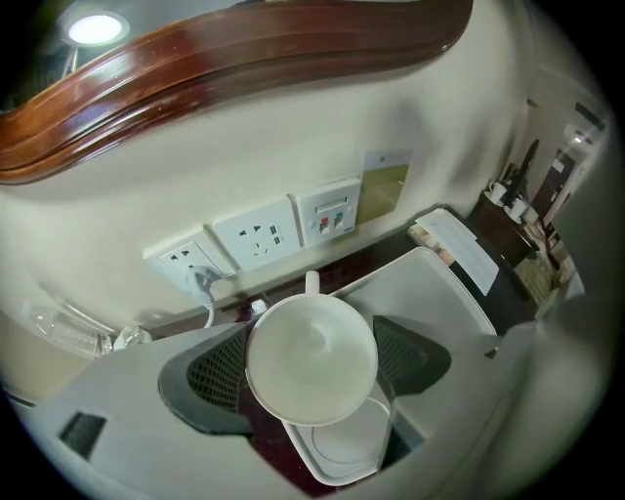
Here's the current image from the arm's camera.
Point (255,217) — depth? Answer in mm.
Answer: 154
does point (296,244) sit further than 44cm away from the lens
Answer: no
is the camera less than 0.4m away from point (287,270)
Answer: yes
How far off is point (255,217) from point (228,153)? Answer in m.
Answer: 0.069
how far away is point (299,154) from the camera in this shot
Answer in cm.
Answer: 13.2
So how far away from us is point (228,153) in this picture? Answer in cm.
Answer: 10.5
